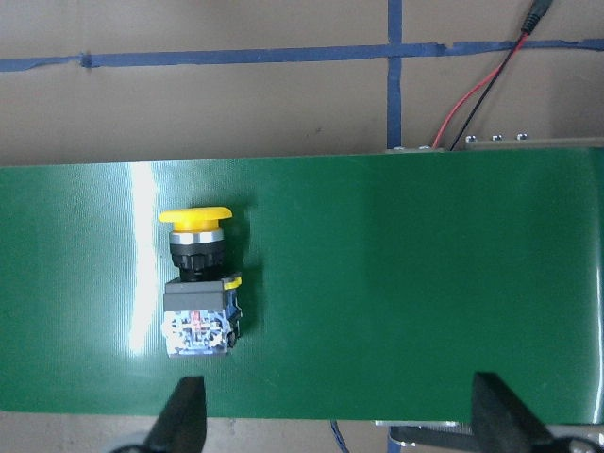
What is the depth gap between the gripper fingertips and the yellow mushroom-capped push button, along the approach direction only? Roughly is fine. Say it as you would aloud.
Eighty-seven millimetres
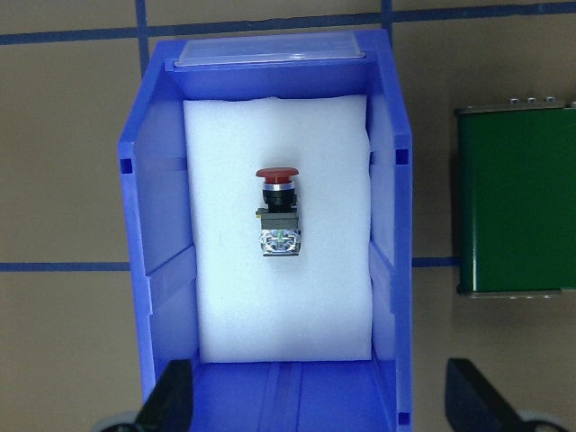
What is the depth gap between the gripper fingertips and the white foam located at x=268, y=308, along the approach direction only? Roughly is fine. Say it as you would aloud.
Two hundred forty-five millimetres
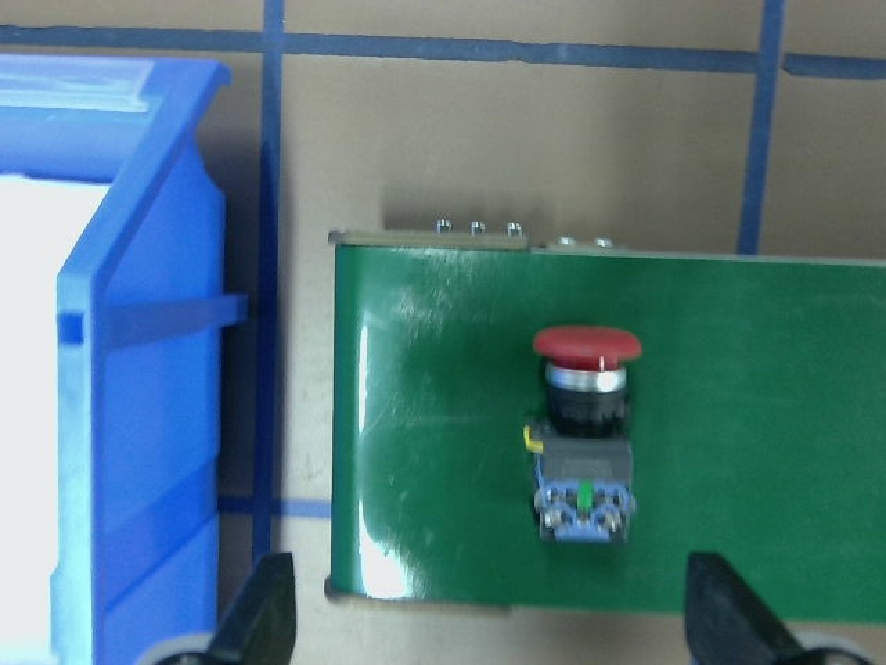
What is the depth gap between the gripper fingertips and the blue plastic bin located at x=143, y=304, along the approach direction only? Roughly is fine. Say it as you would aloud.
Seventy-two millimetres
